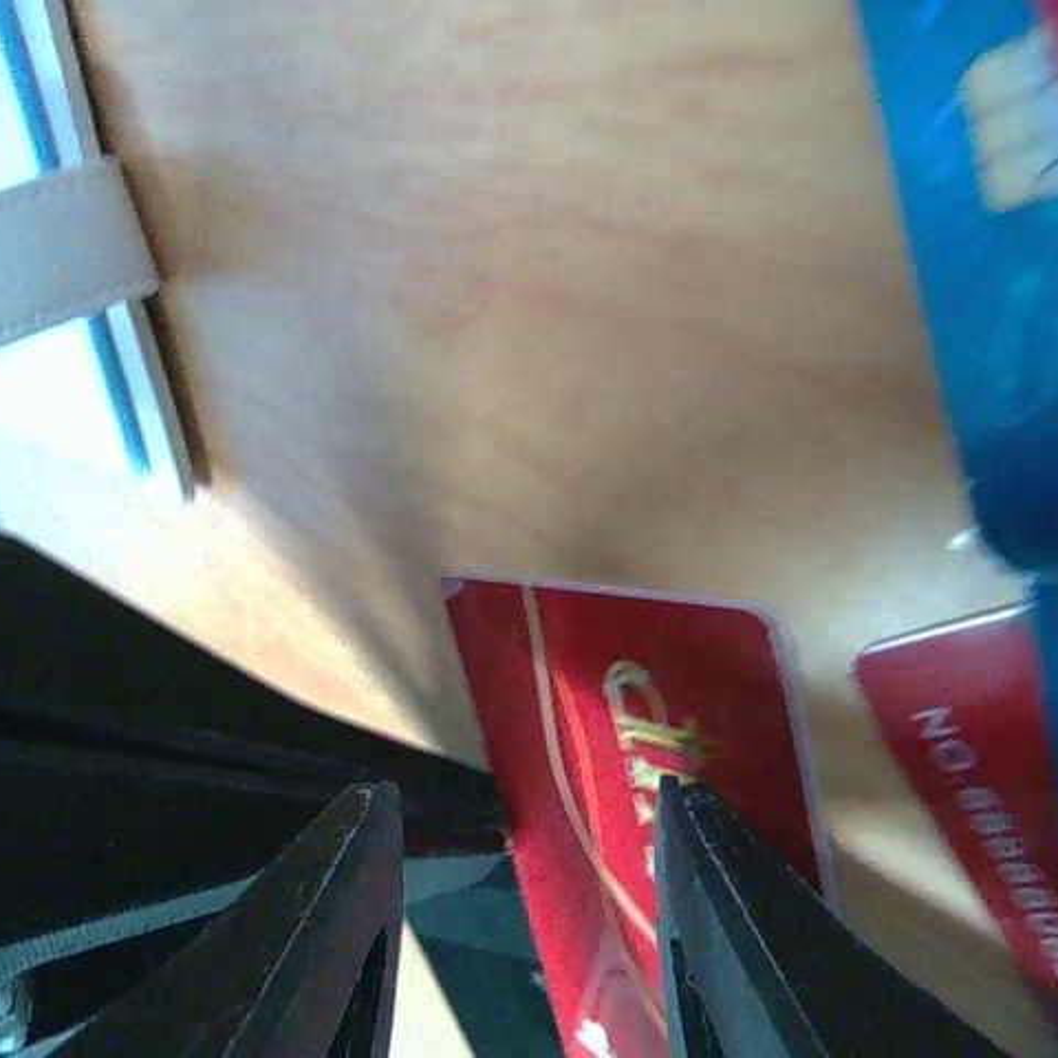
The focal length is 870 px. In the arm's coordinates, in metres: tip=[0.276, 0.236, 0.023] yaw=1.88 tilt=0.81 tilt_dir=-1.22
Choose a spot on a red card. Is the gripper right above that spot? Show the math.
Red card: at (953, 693)
Where the gripper would land: (612, 769)
Gap right in the picture ≈ 0.033 m
Gap up in the picture ≈ 0.031 m
Picture right, in the arm's axes = (cos(yaw), sin(yaw)) = (cos(1.88), sin(1.88)) = (-0.304, 0.953)
Picture up, in the arm's axes = (-sin(yaw), cos(yaw)) = (-0.953, -0.304)
Move = gap right * picture right + gap up * picture up = 0.033 * (-0.304, 0.953) + 0.031 * (-0.953, -0.304) = (-0.040, 0.022) m
Target = tip + move = (0.276, 0.236) + (-0.040, 0.022) = (0.236, 0.258) m
Distance to move = sqrt((-0.040)^2 + 0.022^2) = 0.046 m
Lined up (within 0.02 m)? 0.046 >= 0.02, so no
